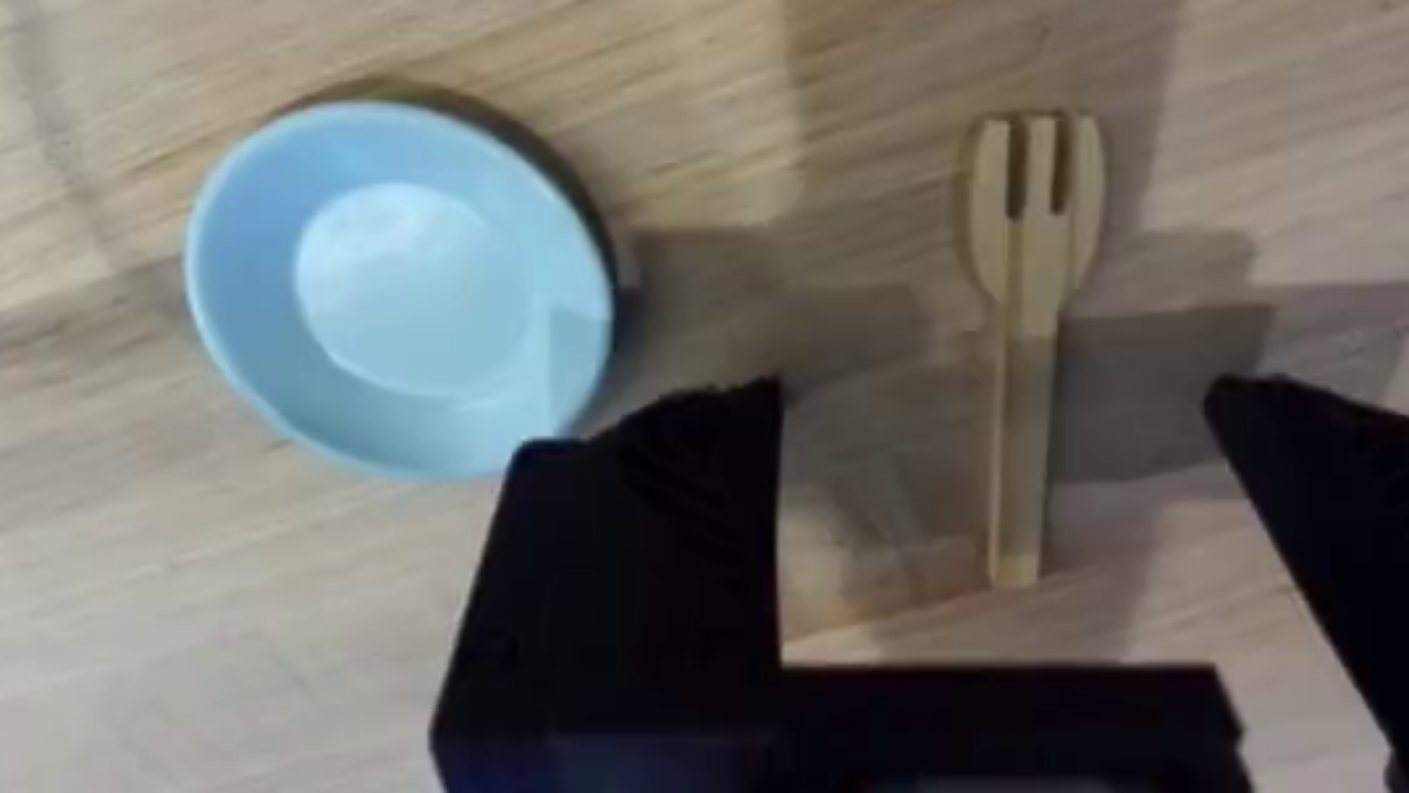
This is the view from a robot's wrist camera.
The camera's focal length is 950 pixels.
need width of the light blue plate located at 397,279
Around 7.8 cm.
Checking: how far is the fork located at 1019,321 from my camera right now?
Around 19.8 cm.
